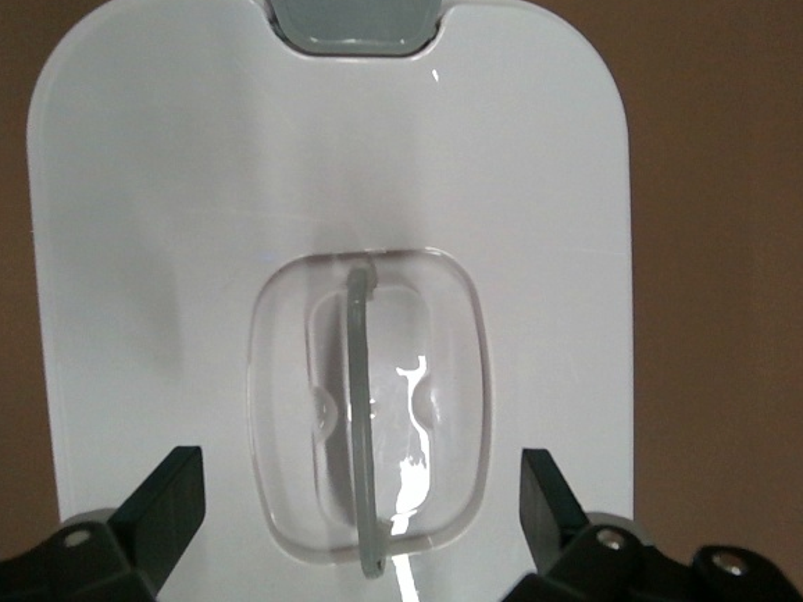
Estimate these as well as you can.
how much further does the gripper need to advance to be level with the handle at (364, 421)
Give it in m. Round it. 0.04
